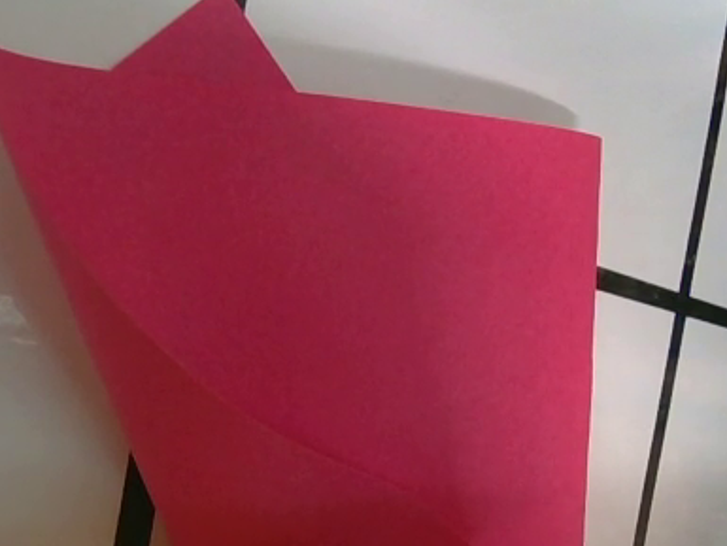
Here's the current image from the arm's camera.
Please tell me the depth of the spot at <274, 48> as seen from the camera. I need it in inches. 3.6 inches
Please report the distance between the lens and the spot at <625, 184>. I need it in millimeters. 130 millimeters
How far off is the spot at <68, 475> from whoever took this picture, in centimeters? 8.0 centimeters
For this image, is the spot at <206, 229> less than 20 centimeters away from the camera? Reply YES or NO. YES
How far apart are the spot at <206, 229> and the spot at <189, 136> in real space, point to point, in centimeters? 1.0 centimeters
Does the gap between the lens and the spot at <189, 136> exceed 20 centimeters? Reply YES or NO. NO
